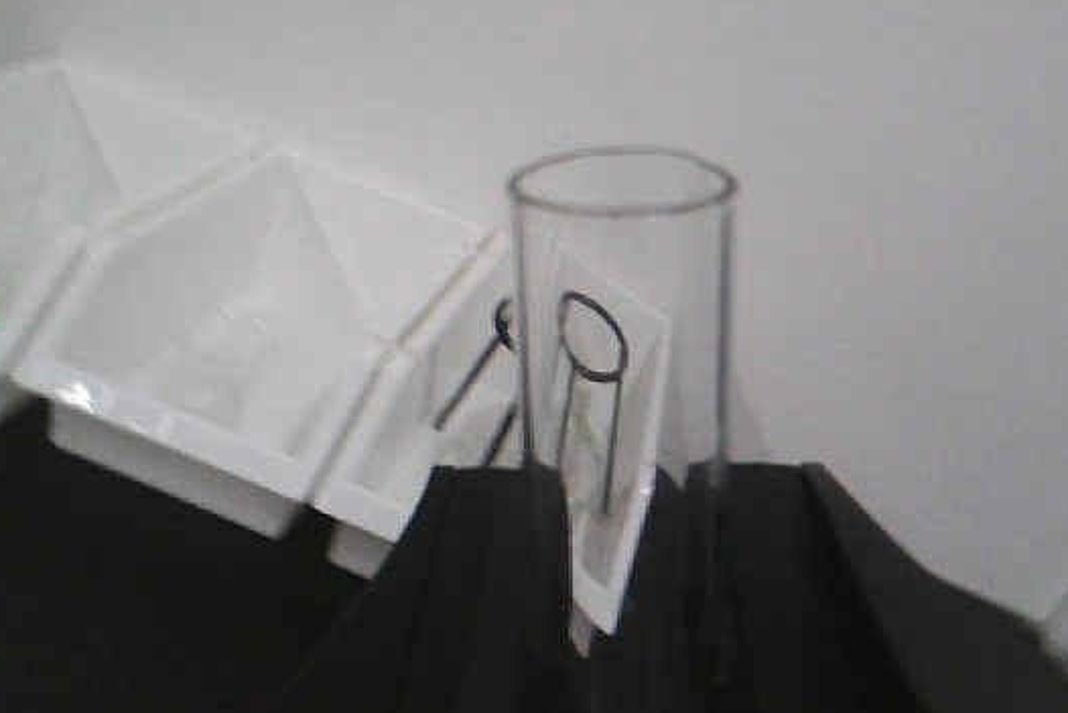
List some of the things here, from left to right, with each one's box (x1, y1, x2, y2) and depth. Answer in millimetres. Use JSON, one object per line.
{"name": "white plastic bin", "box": [16, 150, 493, 536], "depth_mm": 606}
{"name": "white plastic bin", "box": [313, 246, 518, 577], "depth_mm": 549}

